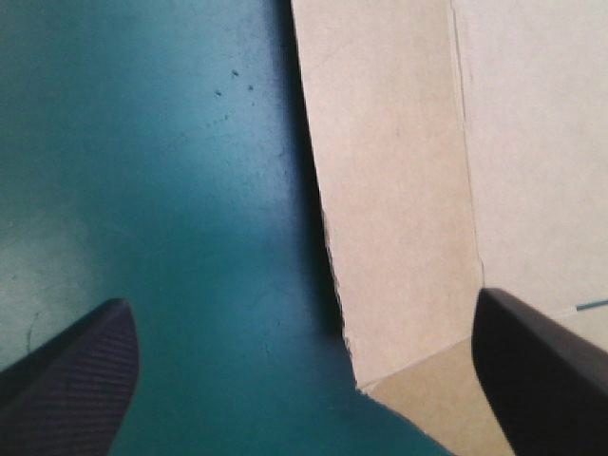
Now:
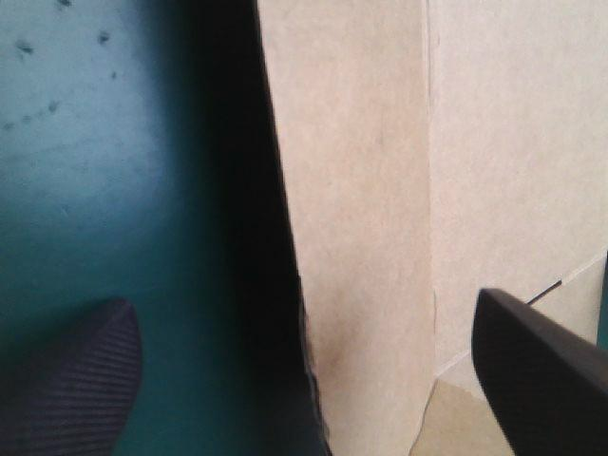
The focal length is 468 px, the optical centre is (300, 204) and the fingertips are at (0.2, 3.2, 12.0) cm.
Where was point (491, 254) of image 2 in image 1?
[550, 243]
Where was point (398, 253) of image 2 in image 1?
[418, 208]
